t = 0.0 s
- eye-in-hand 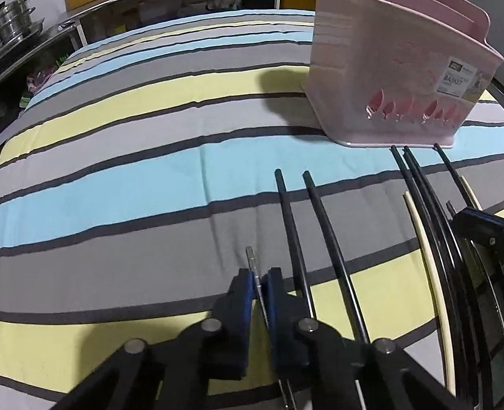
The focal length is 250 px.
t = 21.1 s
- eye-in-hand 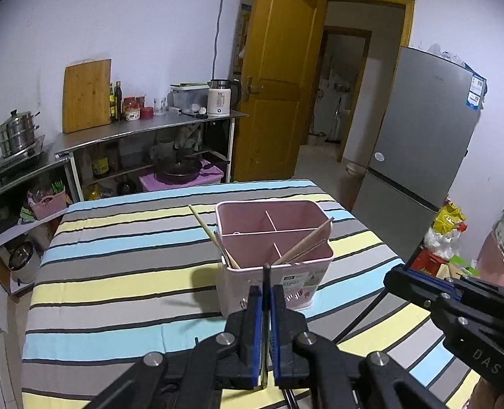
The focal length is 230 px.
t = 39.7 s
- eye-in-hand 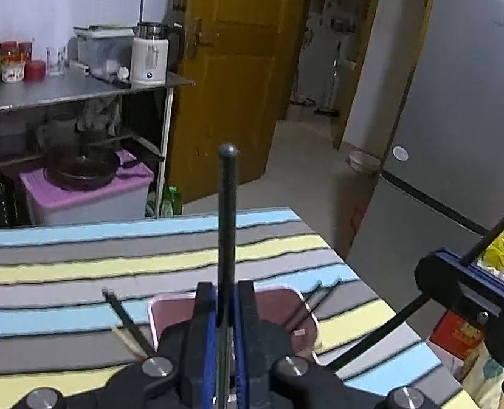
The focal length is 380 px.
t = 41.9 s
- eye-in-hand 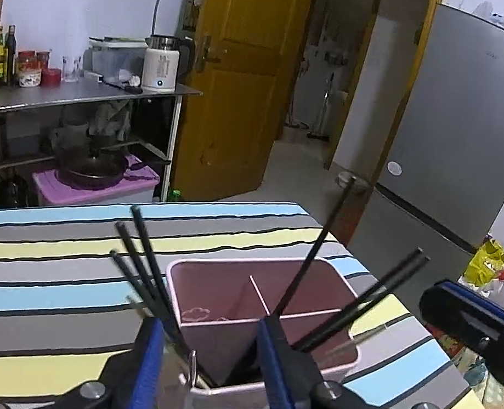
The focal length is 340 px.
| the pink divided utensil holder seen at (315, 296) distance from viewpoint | 11.6 in. |
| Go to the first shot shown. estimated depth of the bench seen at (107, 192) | 5.8 in. |
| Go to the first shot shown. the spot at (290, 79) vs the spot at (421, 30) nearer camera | The spot at (421, 30). |
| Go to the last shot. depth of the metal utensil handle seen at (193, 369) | 7.5 in. |
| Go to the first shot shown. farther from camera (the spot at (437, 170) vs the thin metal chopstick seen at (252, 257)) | The spot at (437, 170). |
